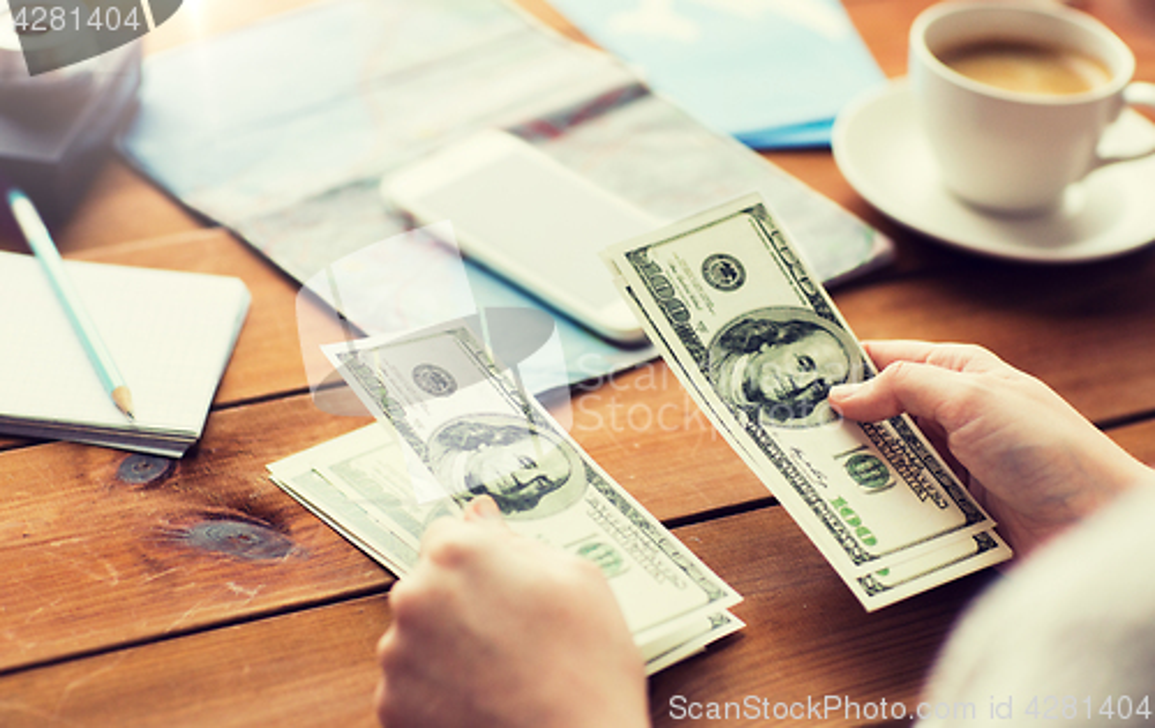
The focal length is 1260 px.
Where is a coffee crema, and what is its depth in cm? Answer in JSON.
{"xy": [1026, 68], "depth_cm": 49.6}
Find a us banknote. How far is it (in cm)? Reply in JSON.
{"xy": [497, 461], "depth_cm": 37.3}
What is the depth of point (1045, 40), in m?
0.500
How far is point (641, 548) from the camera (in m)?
0.358
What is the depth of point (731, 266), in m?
0.414
